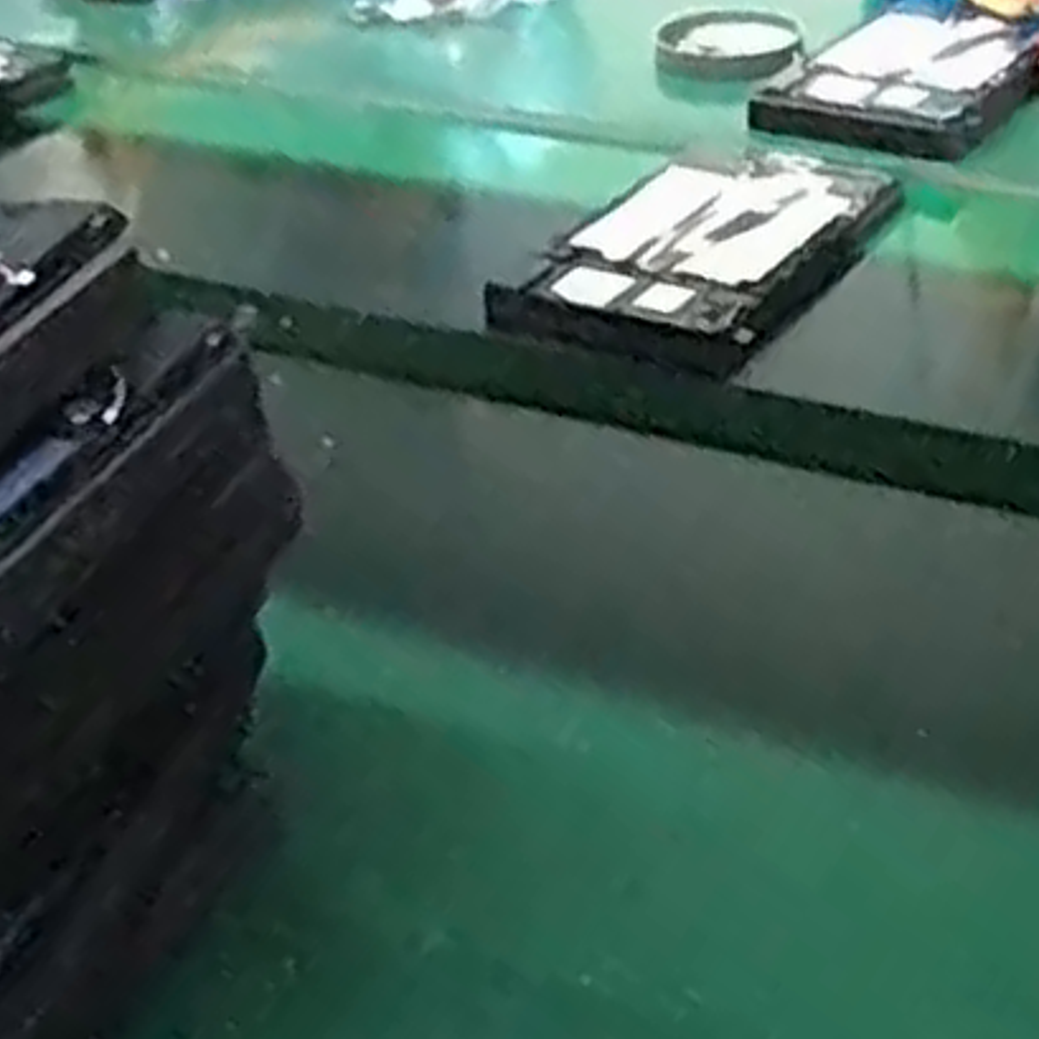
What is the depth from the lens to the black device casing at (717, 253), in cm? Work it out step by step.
Edges: (486, 323), (899, 188)
Physical span across the view ≈ 25.4 cm
Span in the image = sqrt((899 - 486)^2 + (323 - 188)^2) = 435 px
Focal length ≈ 1620 px
Distance from the camera = focal length * physical span / span in the image = 1620 * 25.4 / 435 = 94.6 cm
